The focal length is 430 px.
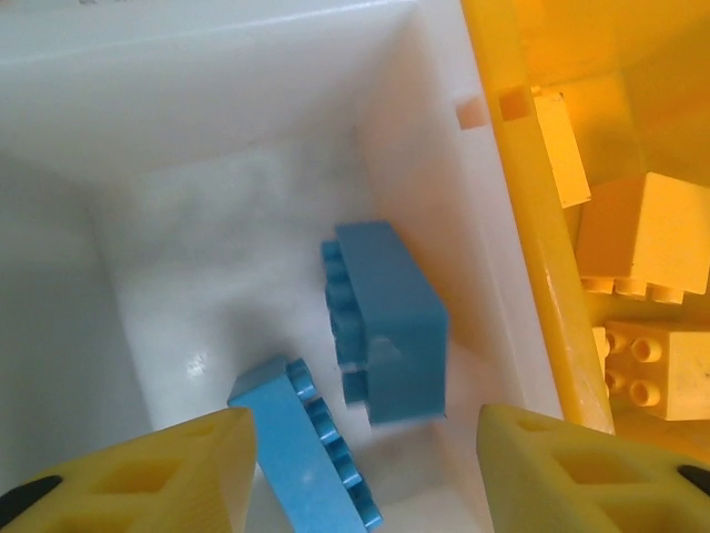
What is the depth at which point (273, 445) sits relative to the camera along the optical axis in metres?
0.126

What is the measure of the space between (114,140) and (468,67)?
0.310 feet

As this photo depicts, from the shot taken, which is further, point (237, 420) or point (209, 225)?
point (209, 225)

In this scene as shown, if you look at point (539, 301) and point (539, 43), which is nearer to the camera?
point (539, 301)

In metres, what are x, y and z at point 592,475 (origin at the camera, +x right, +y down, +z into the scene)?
(0.039, 0.035, 0.072)

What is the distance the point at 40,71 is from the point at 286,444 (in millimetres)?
108

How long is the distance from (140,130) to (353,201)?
7.6 cm

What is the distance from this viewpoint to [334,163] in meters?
0.163

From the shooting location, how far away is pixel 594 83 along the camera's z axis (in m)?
0.180

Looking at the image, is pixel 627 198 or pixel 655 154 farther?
pixel 655 154

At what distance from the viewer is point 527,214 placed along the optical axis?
0.092m

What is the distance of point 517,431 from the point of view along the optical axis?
76mm

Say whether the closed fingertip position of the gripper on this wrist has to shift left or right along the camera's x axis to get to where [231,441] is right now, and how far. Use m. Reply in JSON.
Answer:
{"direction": "left", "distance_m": 0.025}

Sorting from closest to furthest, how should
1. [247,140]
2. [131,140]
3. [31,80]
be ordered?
[31,80]
[131,140]
[247,140]

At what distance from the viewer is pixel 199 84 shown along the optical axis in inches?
3.93

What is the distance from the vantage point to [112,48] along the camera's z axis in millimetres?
82

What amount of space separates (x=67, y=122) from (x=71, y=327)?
0.054 m

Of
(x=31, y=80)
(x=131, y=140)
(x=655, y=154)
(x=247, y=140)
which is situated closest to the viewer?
(x=31, y=80)

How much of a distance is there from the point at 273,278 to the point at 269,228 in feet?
0.061

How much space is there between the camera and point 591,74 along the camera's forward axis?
0.569 ft

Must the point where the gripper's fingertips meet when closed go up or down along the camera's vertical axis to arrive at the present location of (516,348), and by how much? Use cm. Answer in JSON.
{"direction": "up", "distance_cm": 1.7}

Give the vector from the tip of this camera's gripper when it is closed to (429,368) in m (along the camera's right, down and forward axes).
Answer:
(0.015, -0.011, 0.006)

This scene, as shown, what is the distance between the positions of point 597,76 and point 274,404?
17.9 centimetres

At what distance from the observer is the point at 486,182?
9.1 centimetres

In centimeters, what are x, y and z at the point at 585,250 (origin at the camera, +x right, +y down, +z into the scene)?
(9.0, -0.7, 17.1)

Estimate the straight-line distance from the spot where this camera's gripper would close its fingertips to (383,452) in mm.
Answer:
82

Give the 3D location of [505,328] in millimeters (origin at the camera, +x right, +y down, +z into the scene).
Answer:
(31, 13, 92)
